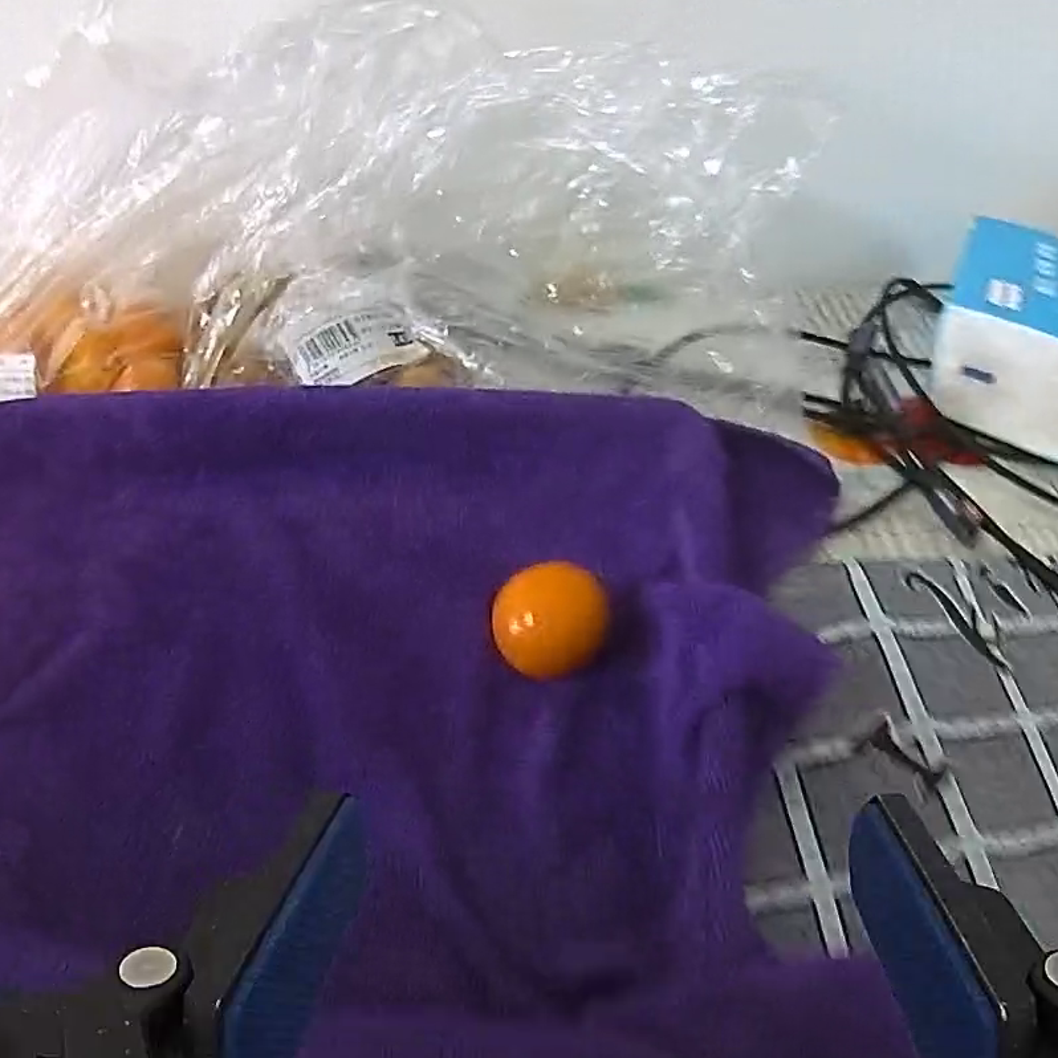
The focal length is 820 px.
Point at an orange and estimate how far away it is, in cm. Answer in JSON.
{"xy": [545, 614], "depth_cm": 21.8}
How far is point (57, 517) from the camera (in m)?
0.263
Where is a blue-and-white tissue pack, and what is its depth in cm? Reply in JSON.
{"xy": [1032, 350], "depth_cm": 29.4}
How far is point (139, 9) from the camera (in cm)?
26.4
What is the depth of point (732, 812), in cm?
17.7
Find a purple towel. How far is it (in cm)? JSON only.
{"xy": [214, 607], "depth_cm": 24.2}
